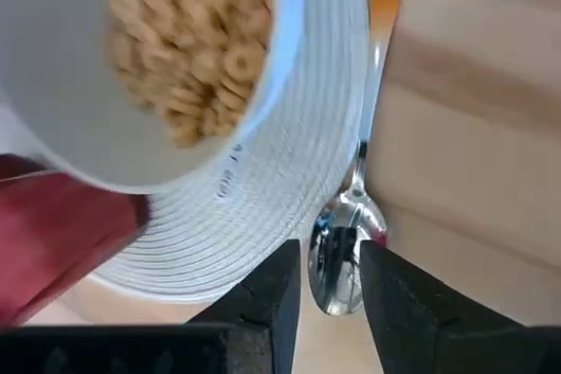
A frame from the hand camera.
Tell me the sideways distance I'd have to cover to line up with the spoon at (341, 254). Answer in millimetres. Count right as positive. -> +11
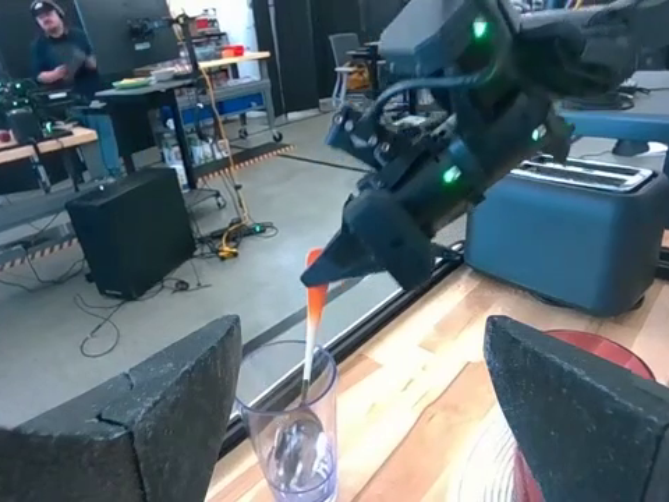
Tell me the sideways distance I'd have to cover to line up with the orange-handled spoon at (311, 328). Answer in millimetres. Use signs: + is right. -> -21
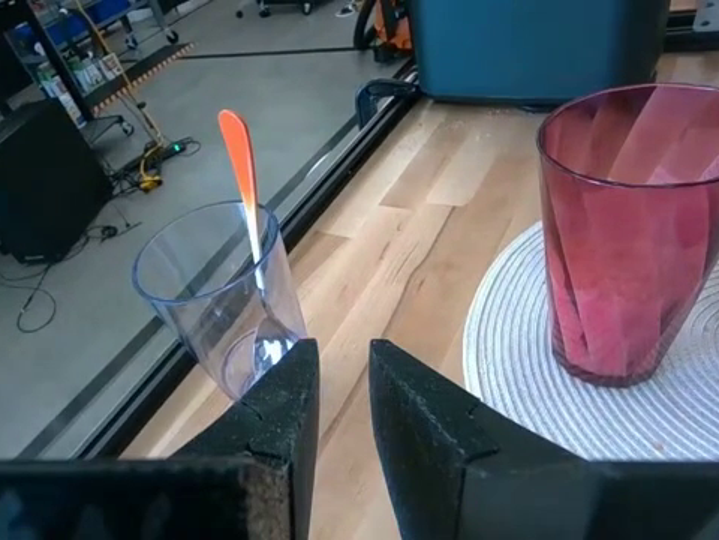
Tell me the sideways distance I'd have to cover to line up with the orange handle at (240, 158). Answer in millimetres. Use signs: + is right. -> -44
